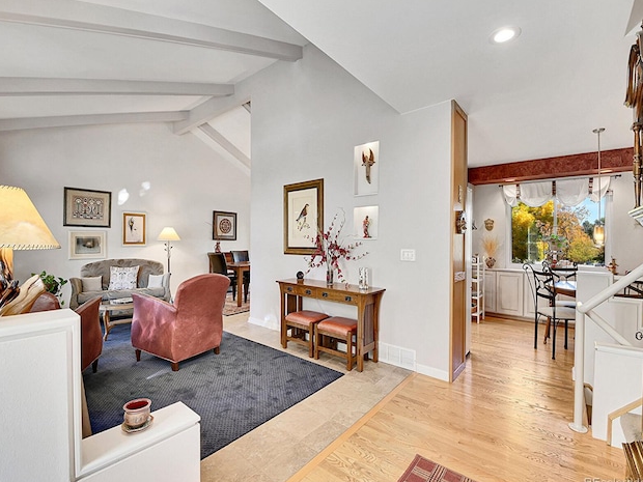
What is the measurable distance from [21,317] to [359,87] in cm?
356

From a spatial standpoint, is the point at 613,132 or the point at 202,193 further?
the point at 202,193

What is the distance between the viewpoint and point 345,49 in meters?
2.13

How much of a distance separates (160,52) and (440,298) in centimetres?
418

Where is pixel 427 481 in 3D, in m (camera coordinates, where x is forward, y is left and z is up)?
(1.69, -0.59, -1.33)

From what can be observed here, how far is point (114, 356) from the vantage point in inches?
138

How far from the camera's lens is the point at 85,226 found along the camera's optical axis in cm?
540

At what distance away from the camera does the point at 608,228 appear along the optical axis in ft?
15.6

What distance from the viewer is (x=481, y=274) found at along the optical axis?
18.5 feet

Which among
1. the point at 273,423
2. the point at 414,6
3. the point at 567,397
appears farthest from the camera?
the point at 567,397

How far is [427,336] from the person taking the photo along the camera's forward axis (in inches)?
120

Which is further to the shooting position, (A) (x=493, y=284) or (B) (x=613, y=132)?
(A) (x=493, y=284)

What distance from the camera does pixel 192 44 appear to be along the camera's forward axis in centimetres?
320

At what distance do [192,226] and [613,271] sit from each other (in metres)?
7.57

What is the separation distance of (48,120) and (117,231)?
6.64 ft

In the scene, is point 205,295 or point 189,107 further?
point 189,107

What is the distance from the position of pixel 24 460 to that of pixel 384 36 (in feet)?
8.50

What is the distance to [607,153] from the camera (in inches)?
168

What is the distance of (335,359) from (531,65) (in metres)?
3.18

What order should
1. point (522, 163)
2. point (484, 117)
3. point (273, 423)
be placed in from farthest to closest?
point (522, 163)
point (484, 117)
point (273, 423)

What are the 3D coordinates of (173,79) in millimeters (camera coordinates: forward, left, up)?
(4436, 2140, 2341)

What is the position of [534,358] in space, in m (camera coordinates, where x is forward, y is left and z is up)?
(3.52, -2.44, -1.34)

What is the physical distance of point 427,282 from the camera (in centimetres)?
304
